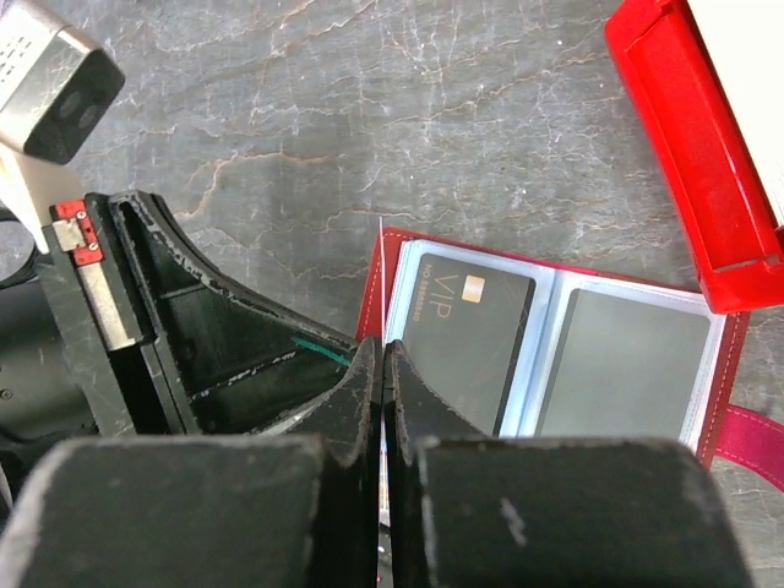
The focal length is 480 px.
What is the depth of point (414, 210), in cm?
24.9
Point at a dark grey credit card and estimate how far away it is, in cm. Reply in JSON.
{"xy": [467, 319], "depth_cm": 22.3}
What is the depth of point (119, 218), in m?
0.158
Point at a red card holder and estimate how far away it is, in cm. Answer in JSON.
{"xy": [725, 429], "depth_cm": 19.0}
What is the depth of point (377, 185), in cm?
25.8
